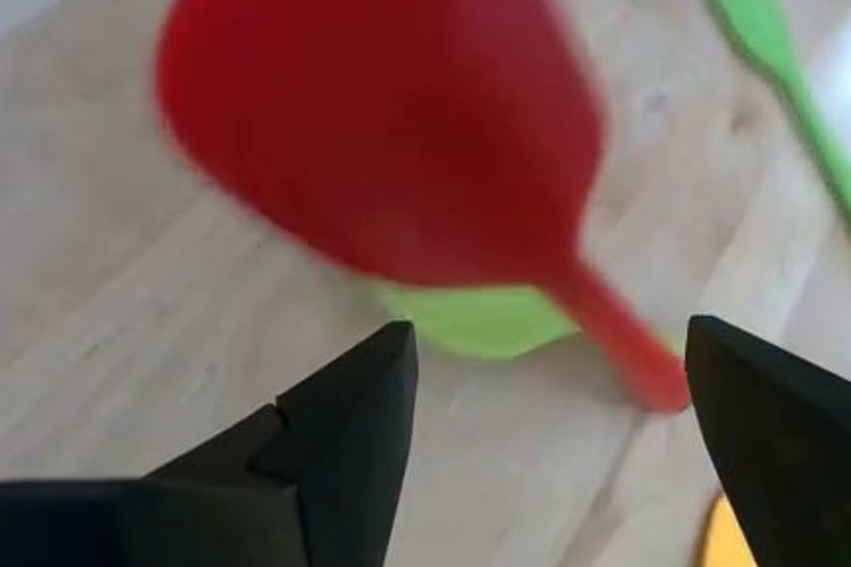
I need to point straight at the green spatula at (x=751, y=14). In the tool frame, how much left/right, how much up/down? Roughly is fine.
right: 4 inches, up: 2 inches
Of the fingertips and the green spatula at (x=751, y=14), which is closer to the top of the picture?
the green spatula at (x=751, y=14)
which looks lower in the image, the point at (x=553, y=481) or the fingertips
the point at (x=553, y=481)
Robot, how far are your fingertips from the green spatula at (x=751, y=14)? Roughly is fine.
about 8 inches
